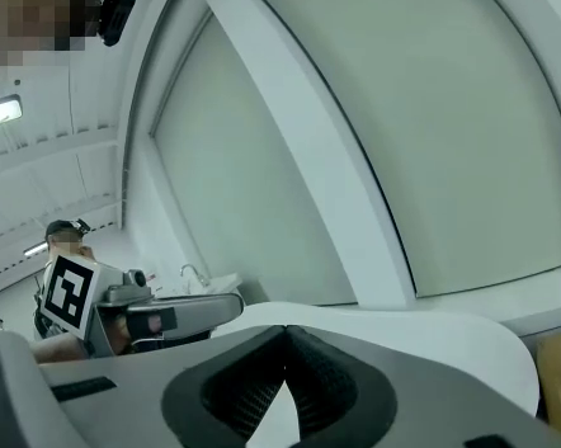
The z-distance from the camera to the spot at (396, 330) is 24in.
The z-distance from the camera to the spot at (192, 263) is 77in.
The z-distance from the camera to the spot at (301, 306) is 40in.
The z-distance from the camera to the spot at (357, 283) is 30in.
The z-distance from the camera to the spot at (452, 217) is 24in.
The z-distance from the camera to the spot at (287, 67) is 26in.
